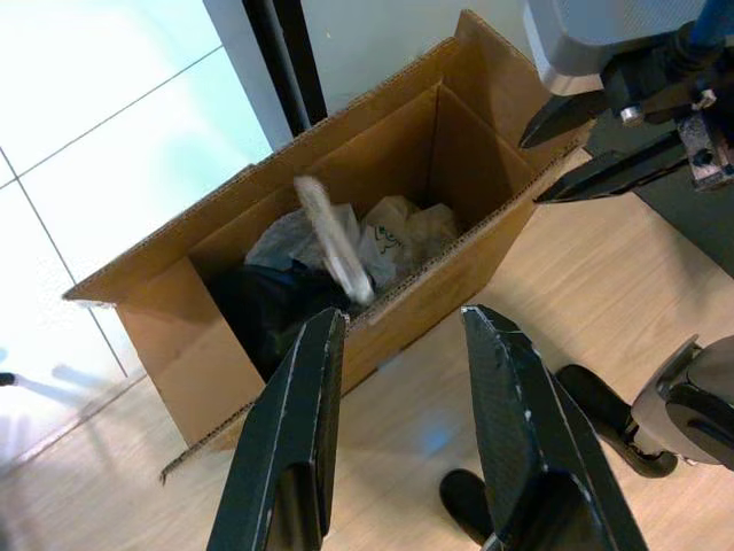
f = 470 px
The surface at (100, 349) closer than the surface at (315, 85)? no
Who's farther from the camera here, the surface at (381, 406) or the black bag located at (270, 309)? the surface at (381, 406)
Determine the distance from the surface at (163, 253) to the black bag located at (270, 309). 12.3 cm
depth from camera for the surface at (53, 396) 74.0 cm
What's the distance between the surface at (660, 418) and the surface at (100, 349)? 78.3 cm
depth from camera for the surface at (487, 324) 9.5 cm
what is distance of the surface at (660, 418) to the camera 44.4 cm
